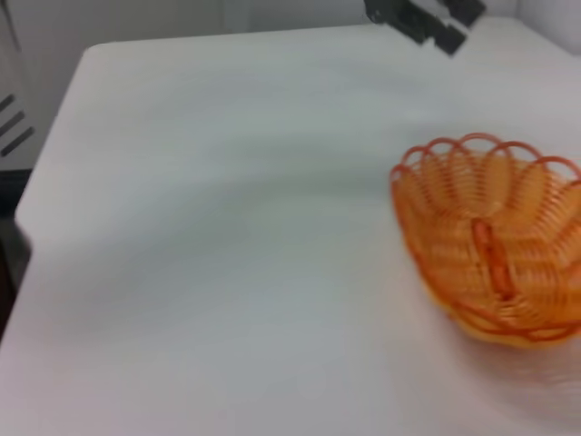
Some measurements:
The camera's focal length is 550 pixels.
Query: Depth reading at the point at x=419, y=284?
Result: 13.9 inches
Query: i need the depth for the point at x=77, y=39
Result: 38.9 inches
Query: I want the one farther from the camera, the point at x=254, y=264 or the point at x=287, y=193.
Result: the point at x=287, y=193
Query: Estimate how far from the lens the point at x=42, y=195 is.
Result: 17.6 inches
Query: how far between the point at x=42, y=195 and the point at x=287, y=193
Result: 7.8 inches
